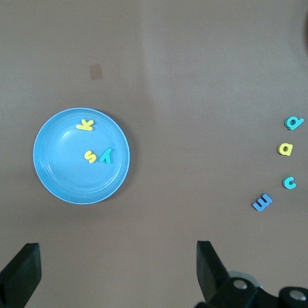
Compared to 10 inches, is the blue plate at x=63, y=164 wider? Write 1 for yes and 0 for no.
0
If I'm looking through this camera, how far away is the blue plate at x=63, y=164?
~22.1 inches
